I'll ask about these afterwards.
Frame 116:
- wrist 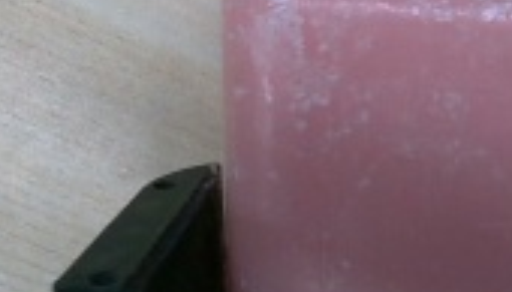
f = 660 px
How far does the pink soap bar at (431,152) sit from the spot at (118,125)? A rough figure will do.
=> approx 6cm
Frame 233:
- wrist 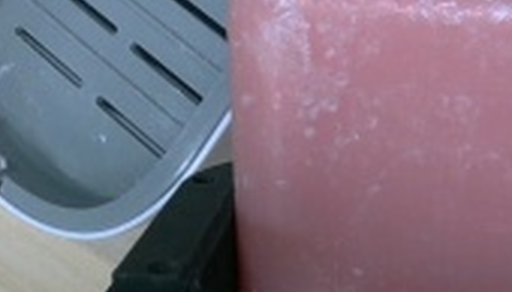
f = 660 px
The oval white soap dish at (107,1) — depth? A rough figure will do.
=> Depth: 18cm.
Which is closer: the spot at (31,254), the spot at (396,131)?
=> That's the spot at (396,131).
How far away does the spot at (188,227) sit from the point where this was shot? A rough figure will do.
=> Roughly 8cm from the viewpoint.
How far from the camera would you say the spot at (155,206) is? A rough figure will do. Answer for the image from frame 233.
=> 15cm.
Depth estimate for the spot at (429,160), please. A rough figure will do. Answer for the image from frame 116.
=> That's 7cm.
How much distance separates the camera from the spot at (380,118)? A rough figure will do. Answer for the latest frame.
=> 8cm, roughly.
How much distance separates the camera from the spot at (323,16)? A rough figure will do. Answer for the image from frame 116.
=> Around 7cm.
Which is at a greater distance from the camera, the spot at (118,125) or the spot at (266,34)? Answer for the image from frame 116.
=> The more distant is the spot at (118,125).
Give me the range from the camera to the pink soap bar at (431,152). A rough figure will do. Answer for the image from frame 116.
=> Around 7cm.
